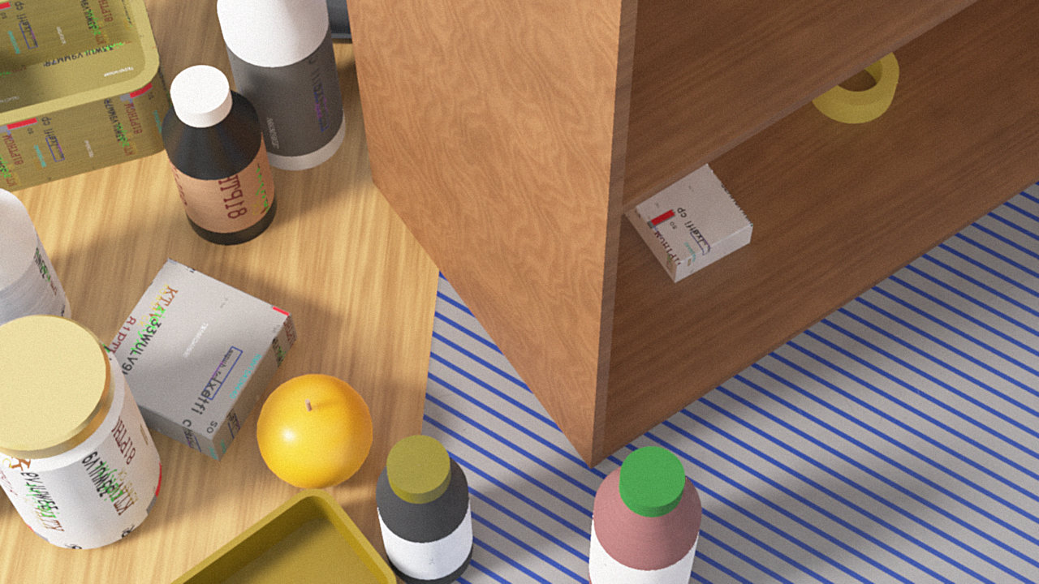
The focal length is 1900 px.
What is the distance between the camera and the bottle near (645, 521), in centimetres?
Approximately 88.2 cm
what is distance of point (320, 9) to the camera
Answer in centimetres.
Approximately 101.1 cm
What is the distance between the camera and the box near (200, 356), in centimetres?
Approximately 102.1 cm
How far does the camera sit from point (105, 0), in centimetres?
Approximately 111.4 cm
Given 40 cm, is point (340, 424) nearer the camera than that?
No
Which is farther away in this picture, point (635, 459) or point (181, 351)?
Point (181, 351)
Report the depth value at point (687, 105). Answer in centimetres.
Approximately 81.1 cm
